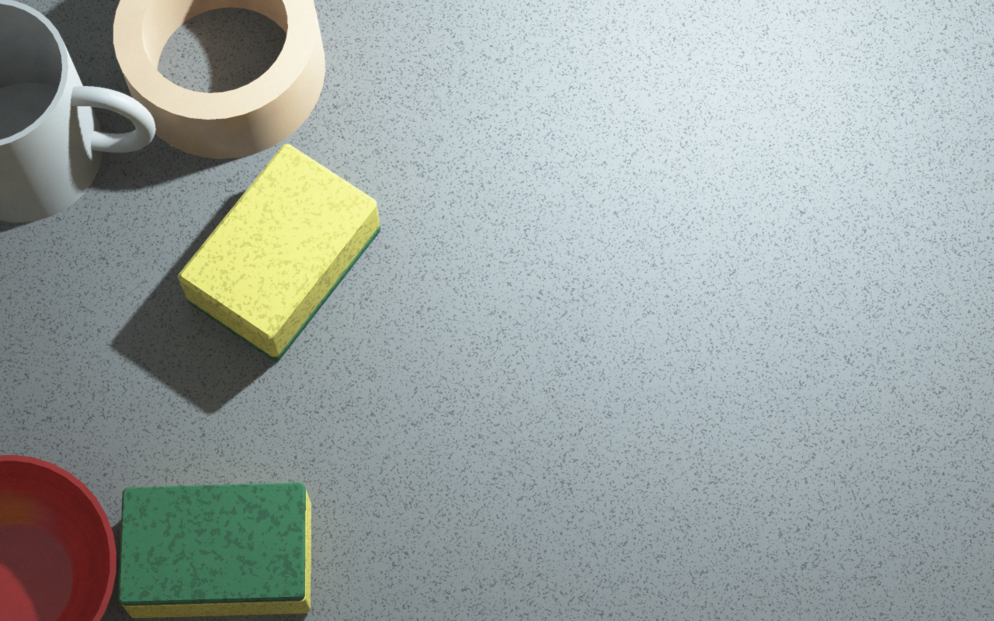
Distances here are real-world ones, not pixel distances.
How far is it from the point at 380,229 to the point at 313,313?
0.190ft

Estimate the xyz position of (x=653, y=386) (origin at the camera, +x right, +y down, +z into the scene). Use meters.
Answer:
(0.079, 0.038, 1.095)

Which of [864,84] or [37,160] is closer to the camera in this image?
[37,160]

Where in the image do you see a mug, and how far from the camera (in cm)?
(64,130), 107.8 cm

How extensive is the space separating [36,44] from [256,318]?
18.7 centimetres

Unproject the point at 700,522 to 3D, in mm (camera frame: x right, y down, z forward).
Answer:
(101, 105, 1070)

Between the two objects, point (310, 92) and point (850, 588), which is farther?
point (310, 92)

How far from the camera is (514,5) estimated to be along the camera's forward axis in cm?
117.4

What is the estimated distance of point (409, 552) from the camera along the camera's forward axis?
1.07m

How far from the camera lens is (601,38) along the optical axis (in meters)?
1.17

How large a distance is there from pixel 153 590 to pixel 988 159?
0.49 m

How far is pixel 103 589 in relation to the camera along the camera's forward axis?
1.04 meters

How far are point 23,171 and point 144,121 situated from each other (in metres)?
0.07

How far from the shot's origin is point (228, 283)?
1.08m

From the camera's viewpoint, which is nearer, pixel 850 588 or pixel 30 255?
pixel 850 588

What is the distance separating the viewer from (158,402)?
1.10 meters

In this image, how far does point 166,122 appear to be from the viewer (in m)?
1.12

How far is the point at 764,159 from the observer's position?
1.14m
